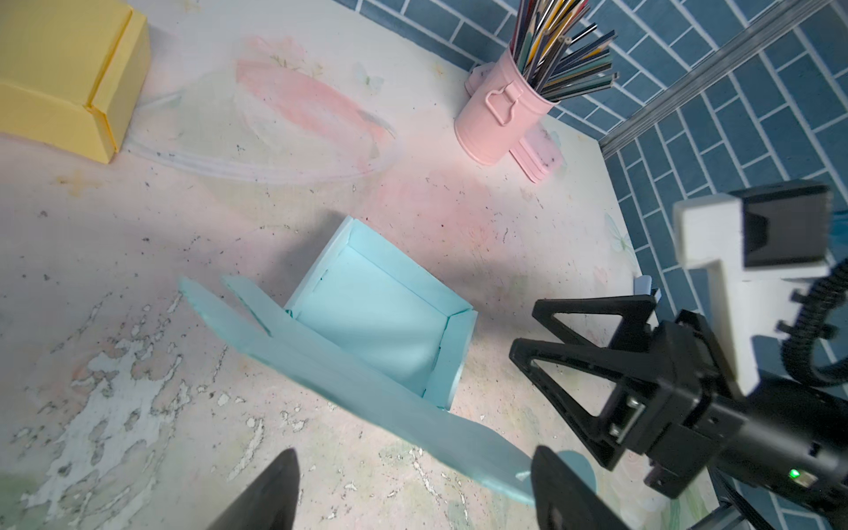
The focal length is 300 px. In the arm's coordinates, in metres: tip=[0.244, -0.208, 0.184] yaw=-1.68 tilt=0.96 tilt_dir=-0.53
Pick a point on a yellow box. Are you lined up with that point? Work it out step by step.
Yellow box: at (75, 47)
Where the gripper would land, going straight down: (298, 435)
Offset right in the picture ≈ -0.184 m
Offset up in the picture ≈ 0.237 m
Picture right, in the arm's axes = (cos(yaw), sin(yaw)) = (cos(-1.68), sin(-1.68)) = (-0.109, -0.994)
Picture up, in the arm's axes = (-sin(yaw), cos(yaw)) = (0.994, -0.109)
Move = offset right × picture right + offset up × picture up = -0.184 × (-0.109, -0.994) + 0.237 × (0.994, -0.109) = (0.256, 0.157) m
Target = tip + move = (0.244, -0.208) + (0.256, 0.157) = (0.500, -0.051) m
Distance to move = √(0.256² + 0.157²) = 0.300 m
Lined up (within 0.02 m)? 0.300 ≥ 0.02, so no
